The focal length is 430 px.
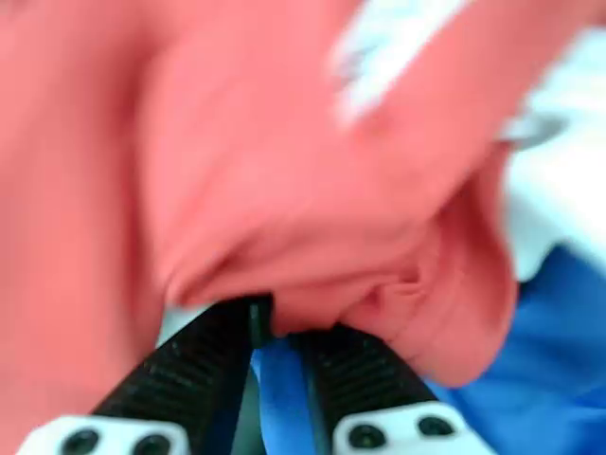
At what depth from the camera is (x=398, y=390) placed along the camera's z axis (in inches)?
3.33

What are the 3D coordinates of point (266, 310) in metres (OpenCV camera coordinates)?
(-0.007, 0.024, 0.116)

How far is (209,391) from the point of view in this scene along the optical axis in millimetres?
86

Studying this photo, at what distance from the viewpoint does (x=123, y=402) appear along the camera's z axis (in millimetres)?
81

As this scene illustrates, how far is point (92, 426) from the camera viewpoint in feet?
0.241

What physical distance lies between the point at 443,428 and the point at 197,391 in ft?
0.151

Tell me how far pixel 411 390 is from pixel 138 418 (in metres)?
0.051

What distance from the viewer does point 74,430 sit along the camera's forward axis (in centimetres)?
7.3

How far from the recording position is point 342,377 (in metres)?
0.088

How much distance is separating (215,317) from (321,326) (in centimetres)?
2.7

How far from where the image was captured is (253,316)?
11.4 cm

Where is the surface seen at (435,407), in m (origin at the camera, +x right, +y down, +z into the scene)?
(0.026, 0.033, 0.077)

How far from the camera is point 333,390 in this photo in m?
0.085

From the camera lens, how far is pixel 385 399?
0.082m

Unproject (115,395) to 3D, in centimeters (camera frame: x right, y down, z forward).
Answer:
(-3.4, 3.4, 8.3)
